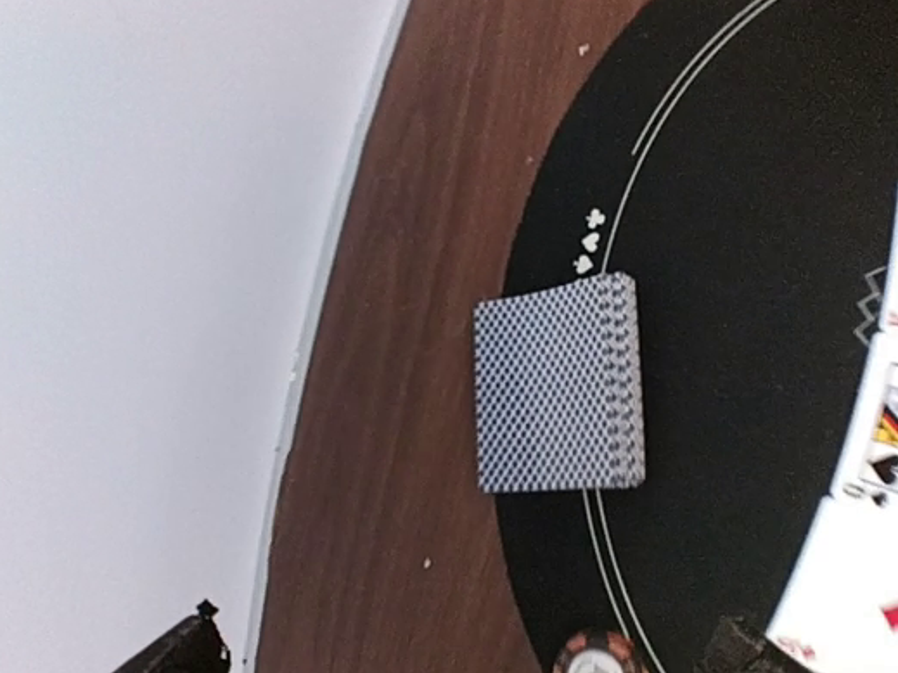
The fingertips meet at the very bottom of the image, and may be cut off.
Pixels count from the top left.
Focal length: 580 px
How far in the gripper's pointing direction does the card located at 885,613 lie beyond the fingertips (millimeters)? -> 40 millimeters
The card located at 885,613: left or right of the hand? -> right
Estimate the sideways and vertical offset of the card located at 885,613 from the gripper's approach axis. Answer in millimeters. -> right by 148 millimeters and down by 56 millimeters
